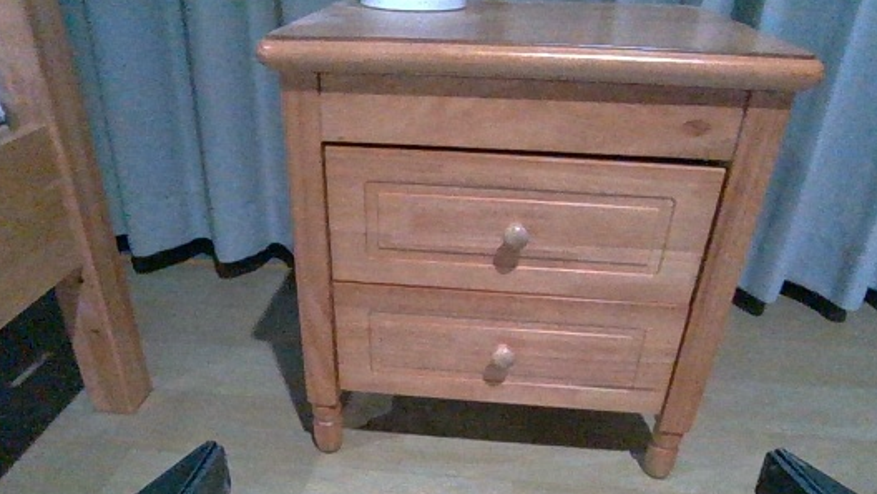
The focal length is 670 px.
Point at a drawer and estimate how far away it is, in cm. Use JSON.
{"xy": [610, 230], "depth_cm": 62.3}
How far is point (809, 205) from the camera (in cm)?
104.5
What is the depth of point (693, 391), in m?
0.706
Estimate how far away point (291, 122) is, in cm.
58.4
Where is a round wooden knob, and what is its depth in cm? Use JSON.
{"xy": [515, 238], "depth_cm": 63.1}
